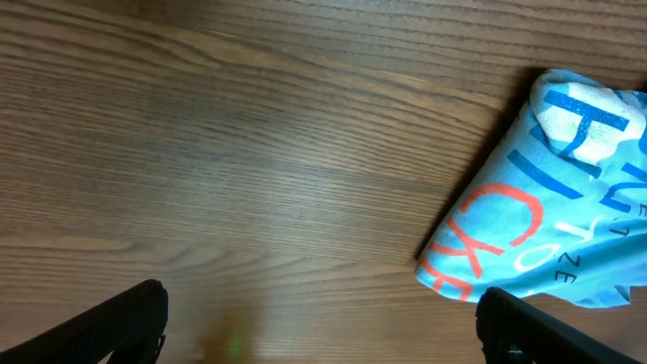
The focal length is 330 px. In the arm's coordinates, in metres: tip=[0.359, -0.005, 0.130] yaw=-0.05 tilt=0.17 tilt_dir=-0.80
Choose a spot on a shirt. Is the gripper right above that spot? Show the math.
Shirt: at (566, 192)
Where the gripper would land: (296, 118)
Offset right in the picture ~ 0.189 m
Offset up in the picture ~ -0.050 m
Picture right, in the arm's axes = (cos(yaw), sin(yaw)) = (cos(-0.05), sin(-0.05)) = (0.999, -0.050)
Picture up, in the arm's axes = (-sin(yaw), cos(yaw)) = (0.050, 0.999)
Move = offset right * picture right + offset up * picture up = 0.189 * (0.999, -0.050) + (-0.050) * (0.050, 0.999) = (0.186, -0.059) m
Target = tip + move = (0.359, -0.005) + (0.186, -0.059) = (0.545, -0.064) m
Length of the move = sqrt(0.186**2 + (-0.059)**2) = 0.195 m
Lined up (within 0.02 m)? 0.195 >= 0.02, so no
